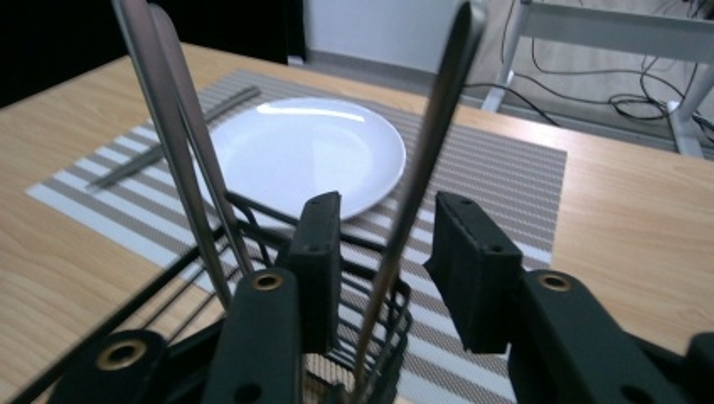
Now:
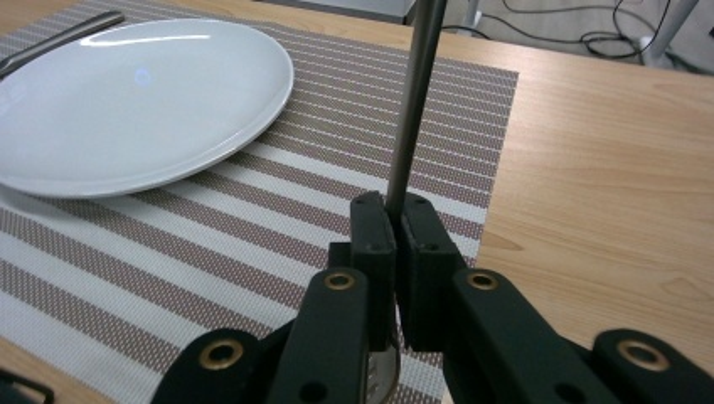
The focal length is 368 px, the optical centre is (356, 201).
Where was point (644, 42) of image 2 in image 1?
[671, 106]
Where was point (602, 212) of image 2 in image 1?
[634, 261]
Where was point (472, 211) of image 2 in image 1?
[541, 254]
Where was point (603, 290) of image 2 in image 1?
[636, 313]
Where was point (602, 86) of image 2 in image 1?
[632, 166]
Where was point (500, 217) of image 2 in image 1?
[561, 260]
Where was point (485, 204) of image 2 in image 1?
[550, 250]
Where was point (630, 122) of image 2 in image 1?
[655, 195]
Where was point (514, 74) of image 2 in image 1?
[563, 153]
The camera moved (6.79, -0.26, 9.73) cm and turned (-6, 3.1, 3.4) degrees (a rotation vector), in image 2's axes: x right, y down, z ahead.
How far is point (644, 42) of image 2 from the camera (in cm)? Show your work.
Match in image 1: (671, 106)
Lens distortion: small
Without the rotation = (671, 106) rotated by (6, -3.1, -3.4) degrees = (641, 51)
Parallax in y = 51 - 42 = 9 px, too small to triangulate
Depth by eye: about 155.4 cm
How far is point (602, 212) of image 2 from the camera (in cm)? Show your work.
Match in image 1: (634, 261)
Lens distortion: small
Without the rotation = (634, 261) rotated by (6, -3.1, -3.4) degrees = (603, 205)
Parallax in y = 205 - 212 = -7 px, too small to triangulate
Depth by eye: about 19.7 cm
